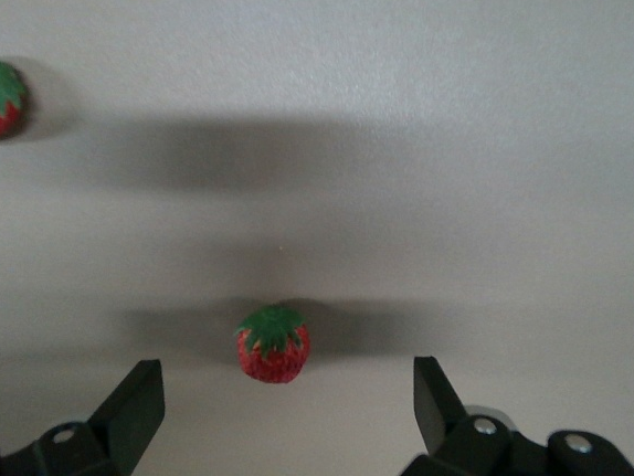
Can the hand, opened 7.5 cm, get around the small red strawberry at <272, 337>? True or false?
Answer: True
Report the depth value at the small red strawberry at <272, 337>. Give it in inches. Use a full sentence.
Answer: The depth of the small red strawberry at <272, 337> is 7.1 in.
